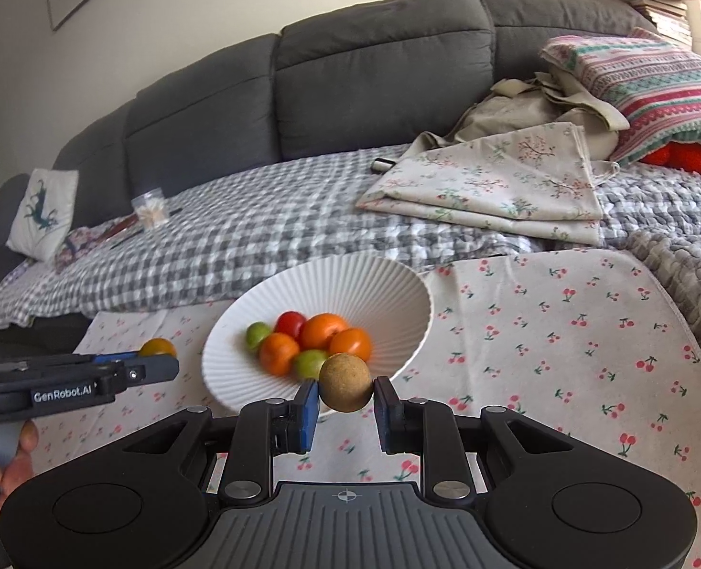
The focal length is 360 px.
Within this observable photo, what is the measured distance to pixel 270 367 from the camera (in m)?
0.29

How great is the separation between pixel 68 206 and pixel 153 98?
520mm

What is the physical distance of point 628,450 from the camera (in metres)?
0.16

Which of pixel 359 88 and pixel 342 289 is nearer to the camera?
pixel 342 289

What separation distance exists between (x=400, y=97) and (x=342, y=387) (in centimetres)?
78.5

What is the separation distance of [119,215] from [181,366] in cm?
100.7

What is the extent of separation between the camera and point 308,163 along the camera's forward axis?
804 millimetres

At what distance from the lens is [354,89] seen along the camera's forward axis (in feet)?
2.53

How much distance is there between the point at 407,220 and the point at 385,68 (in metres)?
0.54

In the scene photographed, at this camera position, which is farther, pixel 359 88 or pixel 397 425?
pixel 359 88

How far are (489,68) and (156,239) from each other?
81.2 centimetres

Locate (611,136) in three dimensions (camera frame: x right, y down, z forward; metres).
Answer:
(0.382, -0.222, 0.386)

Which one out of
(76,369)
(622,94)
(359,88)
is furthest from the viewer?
(359,88)

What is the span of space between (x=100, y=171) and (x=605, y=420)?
1474 millimetres

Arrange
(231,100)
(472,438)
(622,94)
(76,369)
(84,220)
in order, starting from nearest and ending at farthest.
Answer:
(472,438) < (76,369) < (622,94) < (231,100) < (84,220)

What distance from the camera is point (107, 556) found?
1.24 inches

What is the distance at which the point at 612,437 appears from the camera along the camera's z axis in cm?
17.4

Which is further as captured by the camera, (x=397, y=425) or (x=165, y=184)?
(x=165, y=184)

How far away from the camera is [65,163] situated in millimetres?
1071

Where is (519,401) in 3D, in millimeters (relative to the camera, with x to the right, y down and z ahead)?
(125, 85, 232)

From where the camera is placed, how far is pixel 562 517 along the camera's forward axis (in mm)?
42

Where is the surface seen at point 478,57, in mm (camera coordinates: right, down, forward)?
(299, -538, 678)

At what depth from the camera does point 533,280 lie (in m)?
0.32
